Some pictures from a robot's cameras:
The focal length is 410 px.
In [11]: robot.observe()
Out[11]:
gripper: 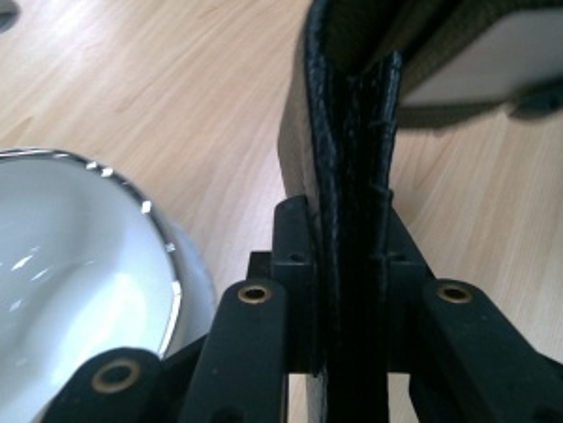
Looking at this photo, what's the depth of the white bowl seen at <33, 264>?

Approximately 0.220 metres

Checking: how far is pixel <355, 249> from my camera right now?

Approximately 0.080 metres

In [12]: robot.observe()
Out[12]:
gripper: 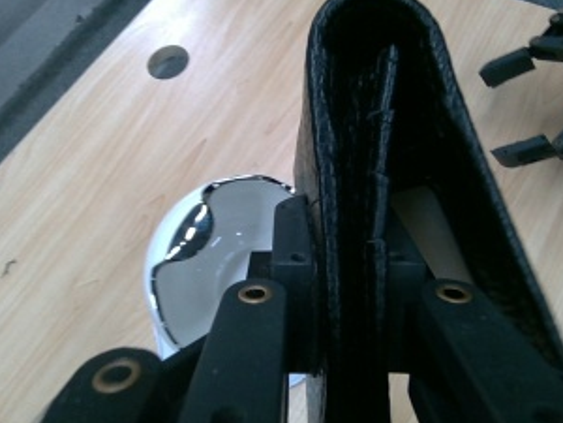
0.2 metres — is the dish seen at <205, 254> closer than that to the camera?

No

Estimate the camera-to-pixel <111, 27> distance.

Approximately 1.297 metres

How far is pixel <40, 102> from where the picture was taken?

Approximately 1.212 metres

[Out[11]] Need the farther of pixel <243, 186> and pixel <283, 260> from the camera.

Pixel <243, 186>

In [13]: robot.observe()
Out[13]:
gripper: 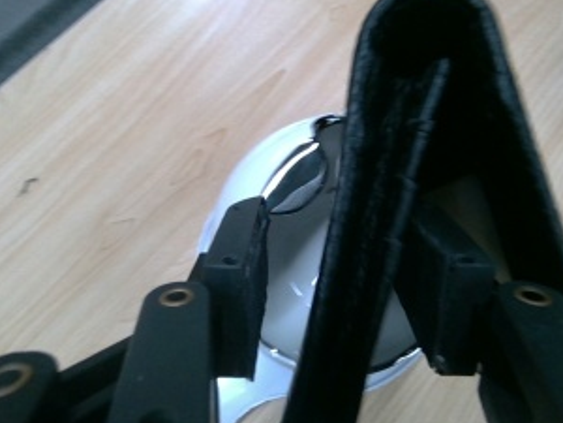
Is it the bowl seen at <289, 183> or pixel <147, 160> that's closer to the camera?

The bowl seen at <289, 183>

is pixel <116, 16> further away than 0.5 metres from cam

No

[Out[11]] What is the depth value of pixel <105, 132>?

Approximately 0.298 metres

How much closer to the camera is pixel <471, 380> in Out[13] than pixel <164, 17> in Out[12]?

0.239 metres

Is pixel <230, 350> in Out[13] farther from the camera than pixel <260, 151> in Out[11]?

No

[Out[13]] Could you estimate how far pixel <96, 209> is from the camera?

Approximately 0.310 metres

